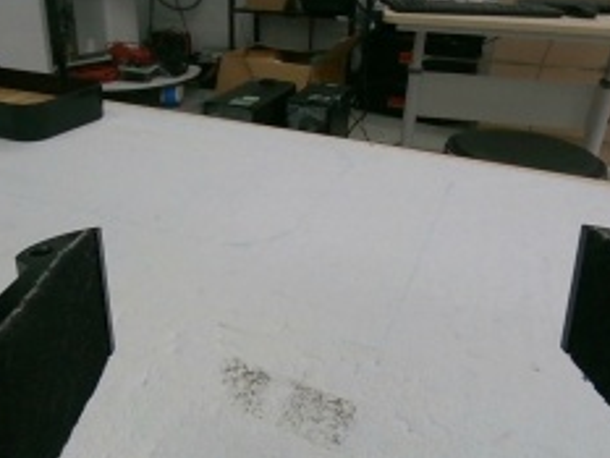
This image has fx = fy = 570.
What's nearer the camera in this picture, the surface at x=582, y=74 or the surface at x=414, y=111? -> the surface at x=414, y=111
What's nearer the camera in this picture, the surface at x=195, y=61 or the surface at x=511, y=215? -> the surface at x=511, y=215
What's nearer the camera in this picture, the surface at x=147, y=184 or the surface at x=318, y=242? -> the surface at x=318, y=242
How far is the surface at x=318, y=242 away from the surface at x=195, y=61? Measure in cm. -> 296.4 cm
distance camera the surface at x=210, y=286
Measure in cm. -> 26.5 cm
